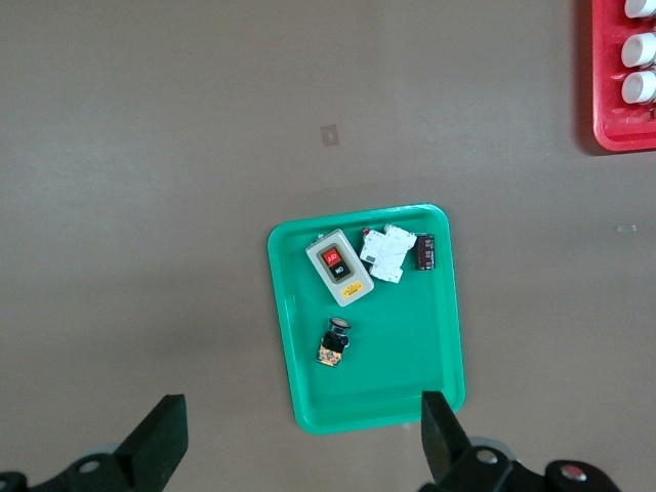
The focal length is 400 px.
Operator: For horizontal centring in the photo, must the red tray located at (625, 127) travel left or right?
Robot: left
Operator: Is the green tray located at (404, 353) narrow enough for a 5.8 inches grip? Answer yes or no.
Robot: no
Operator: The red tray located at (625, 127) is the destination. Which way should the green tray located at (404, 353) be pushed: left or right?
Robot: right
